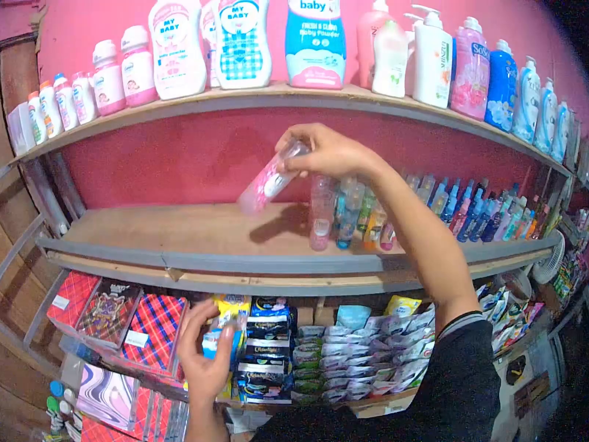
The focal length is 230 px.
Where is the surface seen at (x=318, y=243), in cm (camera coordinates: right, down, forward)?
(5.6, 5.1, 51.3)

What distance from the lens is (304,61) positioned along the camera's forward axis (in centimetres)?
26.7

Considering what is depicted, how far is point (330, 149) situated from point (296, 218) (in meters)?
0.375

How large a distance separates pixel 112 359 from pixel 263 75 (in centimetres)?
92.2

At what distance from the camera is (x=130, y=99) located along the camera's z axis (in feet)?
0.914

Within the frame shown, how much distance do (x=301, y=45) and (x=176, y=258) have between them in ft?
1.542

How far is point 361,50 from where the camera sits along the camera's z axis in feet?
1.059

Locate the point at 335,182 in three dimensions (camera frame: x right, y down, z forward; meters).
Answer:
(0.097, -0.091, 0.528)

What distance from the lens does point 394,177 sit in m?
0.259

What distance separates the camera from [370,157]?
0.859ft

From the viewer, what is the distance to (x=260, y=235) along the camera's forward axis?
57.5 cm

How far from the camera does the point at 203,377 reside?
0.237 meters

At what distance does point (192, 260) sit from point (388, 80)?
19.91 inches

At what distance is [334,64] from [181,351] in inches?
18.06

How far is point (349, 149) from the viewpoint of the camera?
10.48 inches

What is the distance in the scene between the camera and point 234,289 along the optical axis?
1.515 feet

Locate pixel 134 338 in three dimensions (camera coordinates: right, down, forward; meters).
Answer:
(-0.469, 0.360, 0.482)

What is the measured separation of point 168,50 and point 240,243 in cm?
45.5
